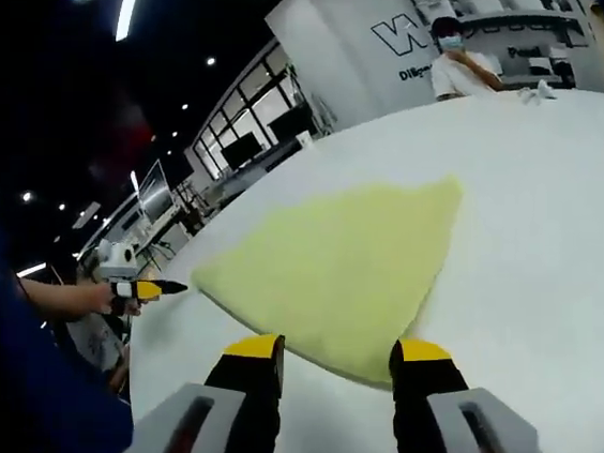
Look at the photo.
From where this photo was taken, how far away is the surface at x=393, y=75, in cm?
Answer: 197.5 cm.
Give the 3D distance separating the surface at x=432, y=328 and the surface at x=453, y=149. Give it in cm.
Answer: 30.5 cm.
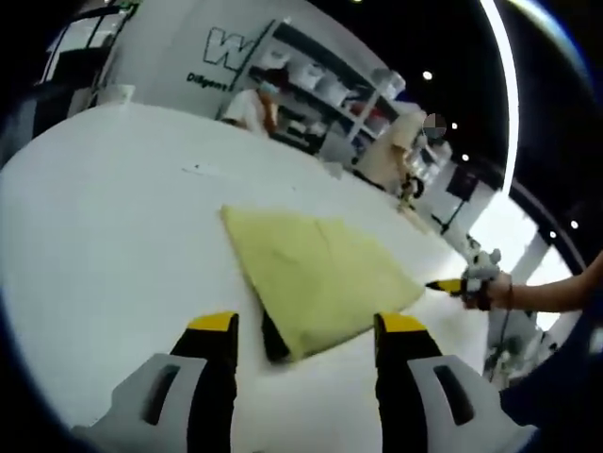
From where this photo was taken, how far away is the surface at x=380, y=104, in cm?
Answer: 241.6 cm.
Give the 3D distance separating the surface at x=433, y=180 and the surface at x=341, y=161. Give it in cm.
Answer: 341.6 cm.
